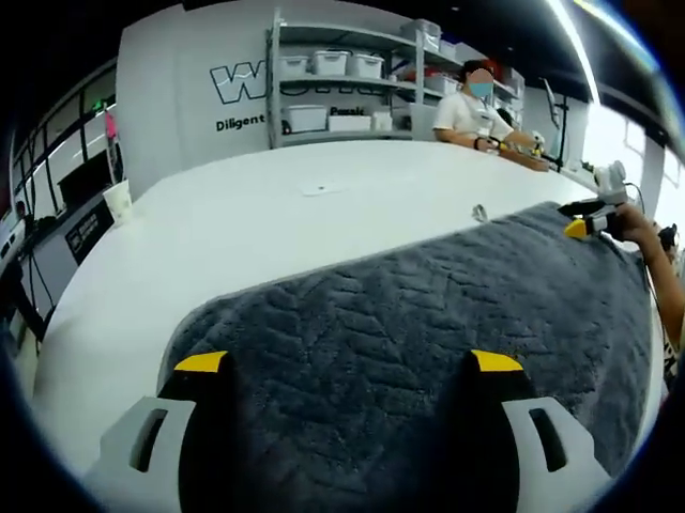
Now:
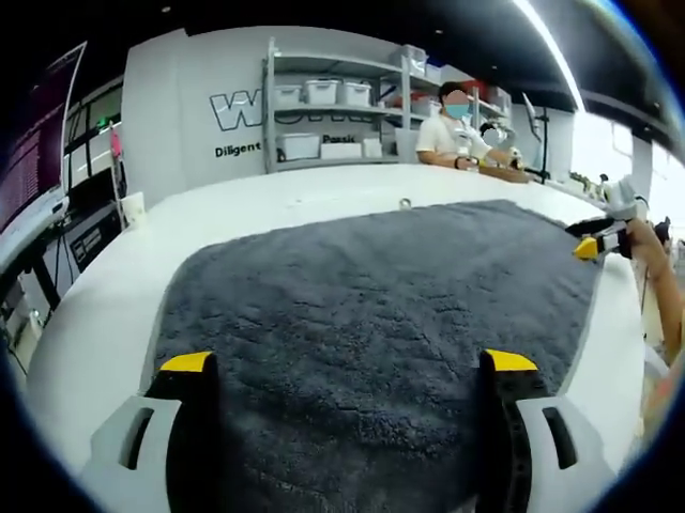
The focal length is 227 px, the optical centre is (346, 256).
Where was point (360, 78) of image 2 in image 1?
[371, 50]
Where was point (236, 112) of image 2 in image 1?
[238, 85]
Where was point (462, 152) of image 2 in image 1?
[483, 132]
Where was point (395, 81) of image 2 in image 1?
[407, 55]
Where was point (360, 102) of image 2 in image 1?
[371, 74]
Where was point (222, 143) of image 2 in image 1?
[223, 117]
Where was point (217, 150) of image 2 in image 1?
[218, 123]
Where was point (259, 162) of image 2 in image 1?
[263, 135]
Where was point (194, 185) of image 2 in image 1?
[194, 161]
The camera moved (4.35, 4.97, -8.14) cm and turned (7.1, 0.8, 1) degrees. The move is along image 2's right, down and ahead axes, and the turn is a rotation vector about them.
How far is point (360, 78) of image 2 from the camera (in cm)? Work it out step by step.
Same point in image 1: (371, 50)
Lens distortion: too large to triangulate
Depth ≈ 232.2 cm
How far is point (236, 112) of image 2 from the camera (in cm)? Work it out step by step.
Same point in image 1: (238, 85)
Lens distortion: too large to triangulate
Depth ≈ 191.9 cm
